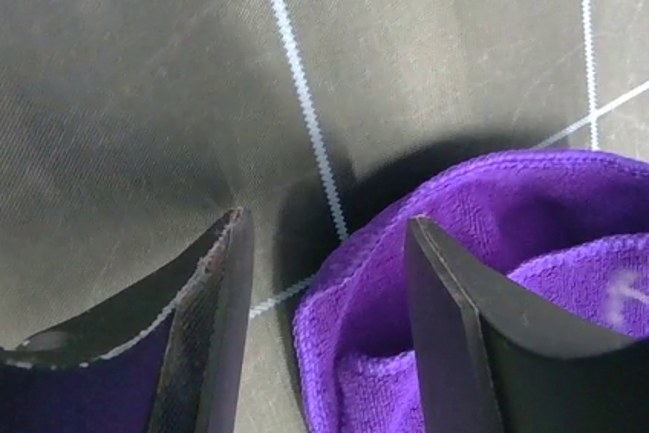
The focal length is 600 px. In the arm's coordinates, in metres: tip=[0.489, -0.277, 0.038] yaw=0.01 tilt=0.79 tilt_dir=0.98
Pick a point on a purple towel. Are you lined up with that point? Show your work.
Purple towel: at (587, 228)
Going straight down, the gripper lands at: (293, 200)
Error right in the image: about 0.099 m
Error up in the image: about -0.022 m
Image right, in the arm's axes = (cos(yaw), sin(yaw)) = (cos(0.01), sin(0.01)) = (1.000, 0.010)
Image up, in the arm's axes = (-sin(yaw), cos(yaw)) = (-0.010, 1.000)
Move = error right * image right + error up * image up = 0.099 * (1.000, 0.010) + (-0.022) * (-0.010, 1.000) = (0.099, -0.021) m
Target = tip + move = (0.489, -0.277) + (0.099, -0.021) = (0.588, -0.298) m
Distance to move = sqrt(0.099^2 + (-0.021)^2) = 0.101 m
Lined up (within 0.02 m)? 0.101 >= 0.02, so no
